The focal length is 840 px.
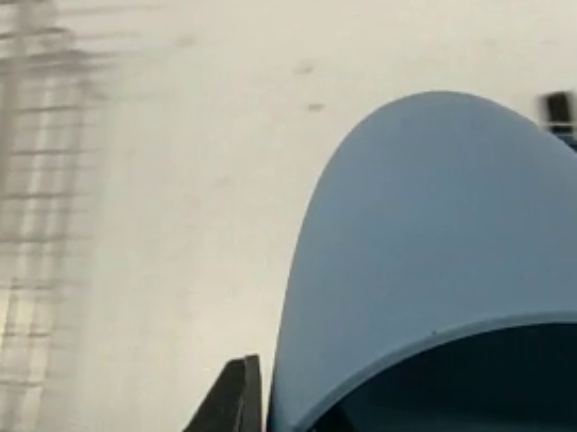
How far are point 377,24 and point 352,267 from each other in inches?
15.89

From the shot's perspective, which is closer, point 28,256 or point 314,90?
point 314,90

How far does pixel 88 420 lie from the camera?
19.93 inches

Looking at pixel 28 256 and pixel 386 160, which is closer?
pixel 386 160

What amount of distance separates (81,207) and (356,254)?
0.443 metres

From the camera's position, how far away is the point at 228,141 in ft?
1.716

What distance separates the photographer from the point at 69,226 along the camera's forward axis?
54.8 centimetres

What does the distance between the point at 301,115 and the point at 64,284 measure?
18.6cm

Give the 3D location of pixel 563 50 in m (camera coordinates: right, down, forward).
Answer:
(0.151, -0.091, 0.465)

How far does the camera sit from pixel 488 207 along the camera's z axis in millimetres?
126

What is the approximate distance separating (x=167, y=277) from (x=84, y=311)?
61 millimetres

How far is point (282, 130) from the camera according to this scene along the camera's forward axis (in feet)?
1.681

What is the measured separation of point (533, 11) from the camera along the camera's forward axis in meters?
0.477

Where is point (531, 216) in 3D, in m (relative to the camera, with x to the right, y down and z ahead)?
(0.035, 0.000, 0.122)

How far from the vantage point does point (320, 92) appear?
1.674ft

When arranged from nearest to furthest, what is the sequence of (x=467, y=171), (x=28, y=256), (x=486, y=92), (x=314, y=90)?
(x=467, y=171) → (x=486, y=92) → (x=314, y=90) → (x=28, y=256)

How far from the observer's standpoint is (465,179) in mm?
136

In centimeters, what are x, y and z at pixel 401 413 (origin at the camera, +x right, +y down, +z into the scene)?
(2.2, 3.9, 16.4)

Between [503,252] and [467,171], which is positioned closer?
[503,252]

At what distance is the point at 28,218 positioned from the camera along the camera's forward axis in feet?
1.841

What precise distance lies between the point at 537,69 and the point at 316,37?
136 mm

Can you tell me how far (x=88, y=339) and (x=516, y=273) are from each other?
0.447 m

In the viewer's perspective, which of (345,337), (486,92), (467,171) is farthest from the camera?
(486,92)
